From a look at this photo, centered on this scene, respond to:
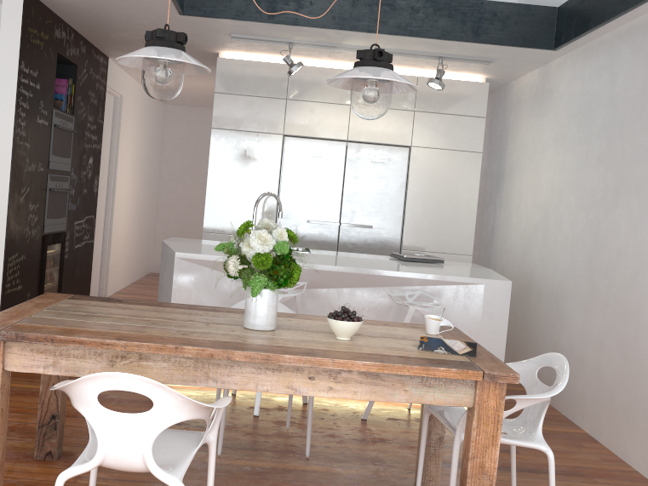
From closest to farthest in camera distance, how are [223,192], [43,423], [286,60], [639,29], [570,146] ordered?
1. [43,423]
2. [639,29]
3. [570,146]
4. [286,60]
5. [223,192]

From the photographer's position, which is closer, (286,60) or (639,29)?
(639,29)

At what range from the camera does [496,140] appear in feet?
23.7

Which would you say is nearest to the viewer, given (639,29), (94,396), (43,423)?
(94,396)

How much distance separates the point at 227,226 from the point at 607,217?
3.22 meters

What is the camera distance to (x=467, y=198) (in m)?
6.72

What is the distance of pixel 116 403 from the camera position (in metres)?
4.35

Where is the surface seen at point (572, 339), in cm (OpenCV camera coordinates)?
(163, 63, 504)

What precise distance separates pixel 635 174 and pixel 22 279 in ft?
13.6

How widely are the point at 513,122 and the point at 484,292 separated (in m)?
2.46

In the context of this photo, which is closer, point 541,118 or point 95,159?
point 541,118

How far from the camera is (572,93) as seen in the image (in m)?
5.39

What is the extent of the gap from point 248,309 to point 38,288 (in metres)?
3.43

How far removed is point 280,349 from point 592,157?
3133 millimetres

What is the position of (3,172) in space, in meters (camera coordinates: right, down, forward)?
(-2.15, -0.47, 4.99)

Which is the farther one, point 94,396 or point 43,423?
point 43,423

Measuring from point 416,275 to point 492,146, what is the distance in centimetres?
298

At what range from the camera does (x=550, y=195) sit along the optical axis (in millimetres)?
5667

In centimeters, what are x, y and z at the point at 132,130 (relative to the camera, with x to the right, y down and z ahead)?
(-228, -134, 888)

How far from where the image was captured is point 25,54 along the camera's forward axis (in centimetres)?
504

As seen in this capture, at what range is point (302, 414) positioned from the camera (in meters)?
4.50

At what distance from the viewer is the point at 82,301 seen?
3281mm

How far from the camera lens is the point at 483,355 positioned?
2.91 meters
